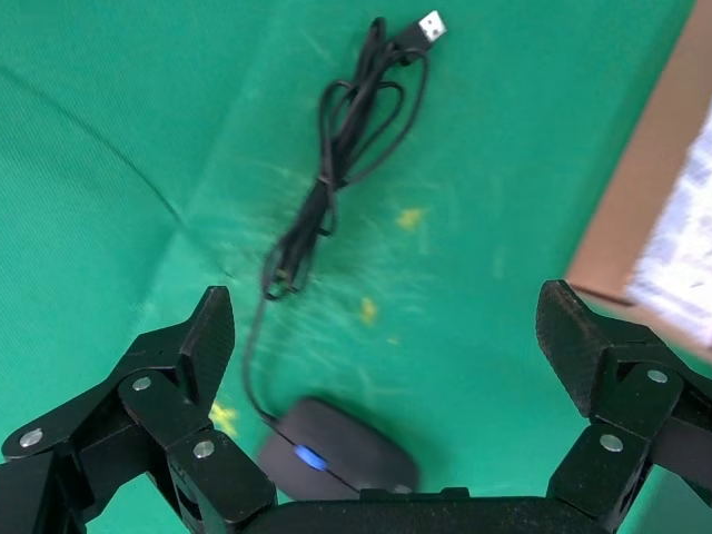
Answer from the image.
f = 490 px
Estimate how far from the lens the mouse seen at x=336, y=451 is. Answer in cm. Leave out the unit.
28.9
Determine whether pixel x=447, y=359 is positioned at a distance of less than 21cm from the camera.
Nope.
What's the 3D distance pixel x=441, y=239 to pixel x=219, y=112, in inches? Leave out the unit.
5.6
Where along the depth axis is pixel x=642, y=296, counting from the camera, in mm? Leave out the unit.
356
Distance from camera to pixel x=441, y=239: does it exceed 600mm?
Nope.
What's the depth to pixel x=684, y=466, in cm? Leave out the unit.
9.9
